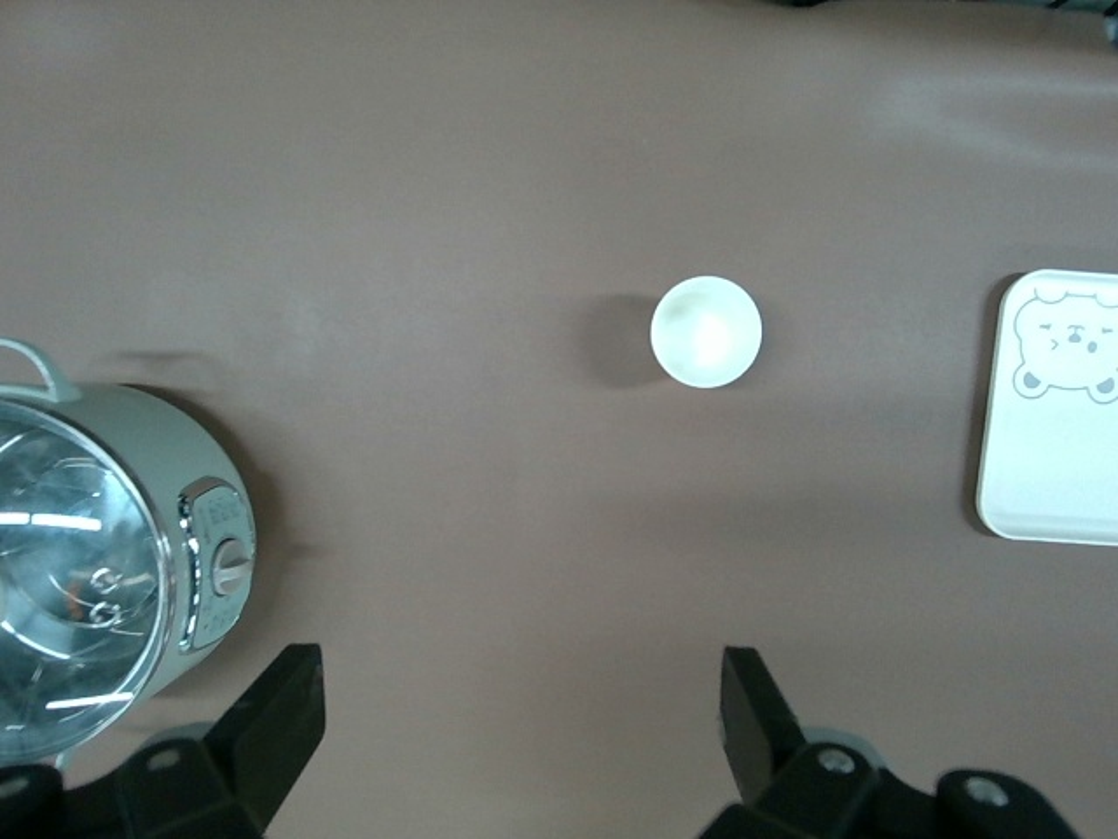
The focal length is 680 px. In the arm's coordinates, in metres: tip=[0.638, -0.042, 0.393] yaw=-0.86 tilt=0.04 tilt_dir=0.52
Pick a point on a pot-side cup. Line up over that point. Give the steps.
Pot-side cup: at (706, 331)
Spot straight below the gripper: (549, 479)
Offset right in the picture ≈ 0.116 m
Offset up in the picture ≈ 0.114 m
Picture right, in the arm's axes = (cos(yaw), sin(yaw)) = (cos(-0.86), sin(-0.86)) = (0.652, -0.758)
Picture up, in the arm's axes = (-sin(yaw), cos(yaw)) = (0.758, 0.652)
Move = offset right × picture right + offset up × picture up = 0.116 × (0.652, -0.758) + 0.114 × (0.758, 0.652) = (0.162, -0.014) m
Target = tip + move = (0.638, -0.042) + (0.162, -0.014) = (0.800, -0.056) m
Distance to move = √(0.162² + (-0.014)²) = 0.163 m
Already lined up (within 0.02 m)? 0.163 ≥ 0.02, so no
